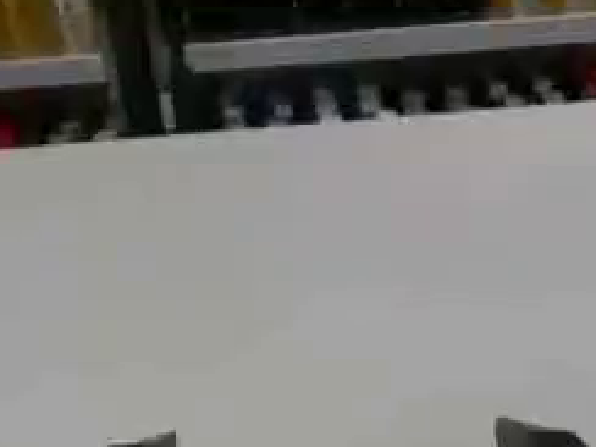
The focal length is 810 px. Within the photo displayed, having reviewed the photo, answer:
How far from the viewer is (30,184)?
609 mm

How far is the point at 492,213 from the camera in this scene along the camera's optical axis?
52.3cm

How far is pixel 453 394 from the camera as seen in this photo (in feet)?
1.203

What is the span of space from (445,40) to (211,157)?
616 millimetres

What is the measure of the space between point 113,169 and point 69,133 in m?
0.730

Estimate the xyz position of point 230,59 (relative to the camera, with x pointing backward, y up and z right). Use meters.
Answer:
(-1.145, 0.225, -0.093)

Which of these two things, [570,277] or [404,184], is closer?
[570,277]

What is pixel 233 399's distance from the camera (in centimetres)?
37.6

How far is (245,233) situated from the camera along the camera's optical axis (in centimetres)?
52.1

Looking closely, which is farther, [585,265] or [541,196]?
[541,196]

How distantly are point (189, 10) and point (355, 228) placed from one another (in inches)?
28.26

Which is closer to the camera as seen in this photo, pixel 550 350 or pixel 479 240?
pixel 550 350

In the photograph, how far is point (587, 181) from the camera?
55.3cm

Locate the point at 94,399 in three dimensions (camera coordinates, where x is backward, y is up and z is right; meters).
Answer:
(-0.383, -0.084, -0.097)

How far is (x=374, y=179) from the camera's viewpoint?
580mm

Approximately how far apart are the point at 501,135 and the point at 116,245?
1.011ft

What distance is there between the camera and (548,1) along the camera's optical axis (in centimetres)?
115.1

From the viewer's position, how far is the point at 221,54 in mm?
1142

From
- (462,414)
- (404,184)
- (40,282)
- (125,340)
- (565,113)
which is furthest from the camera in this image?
(565,113)

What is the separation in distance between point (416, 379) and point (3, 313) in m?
0.236

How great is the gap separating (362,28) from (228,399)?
850mm

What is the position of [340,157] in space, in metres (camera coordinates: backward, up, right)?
(-0.614, 0.049, 0.032)

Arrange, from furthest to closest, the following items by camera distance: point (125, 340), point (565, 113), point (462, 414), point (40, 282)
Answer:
1. point (565, 113)
2. point (40, 282)
3. point (125, 340)
4. point (462, 414)
